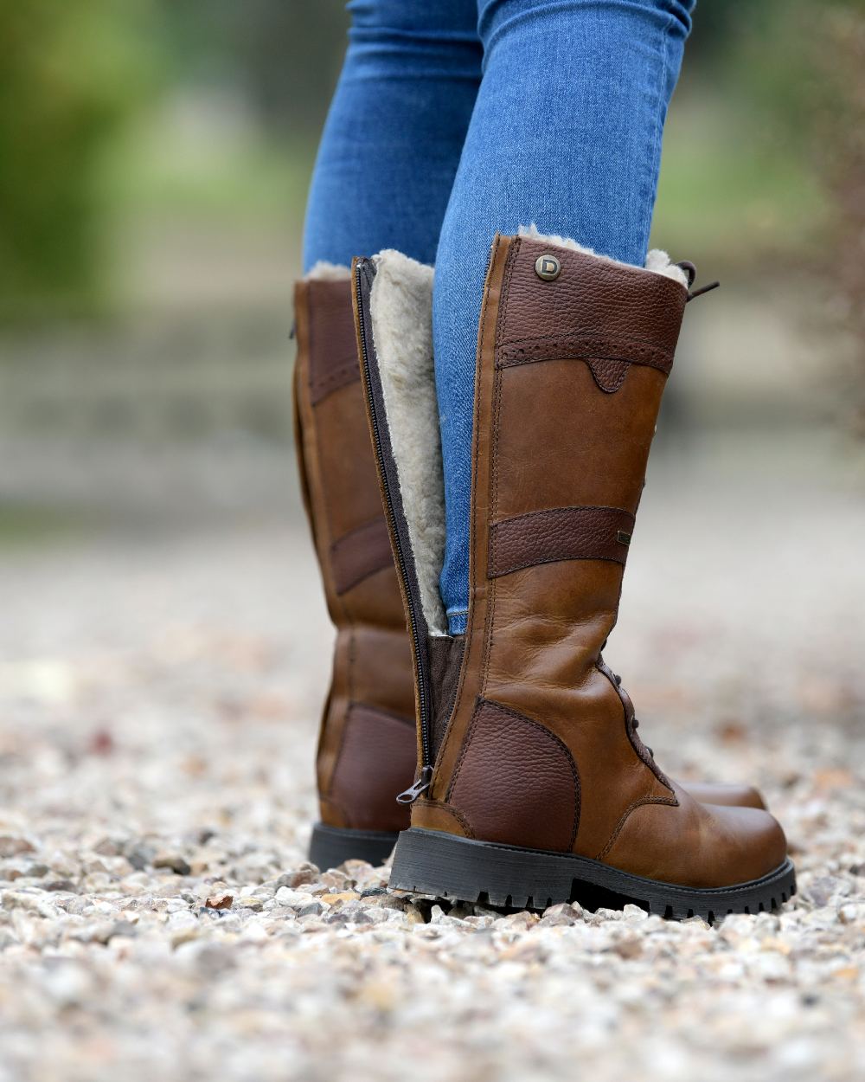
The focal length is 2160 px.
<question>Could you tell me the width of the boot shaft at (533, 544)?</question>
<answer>0.15 meters</answer>
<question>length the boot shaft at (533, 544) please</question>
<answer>0.38 meters</answer>
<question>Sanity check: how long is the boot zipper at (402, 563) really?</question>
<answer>0.35 meters</answer>
